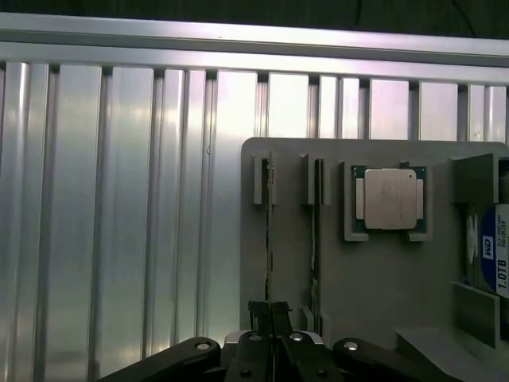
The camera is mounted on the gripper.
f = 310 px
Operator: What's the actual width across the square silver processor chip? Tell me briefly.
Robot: Approximately 38 millimetres.
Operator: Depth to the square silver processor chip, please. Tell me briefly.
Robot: Depth: 220 millimetres.
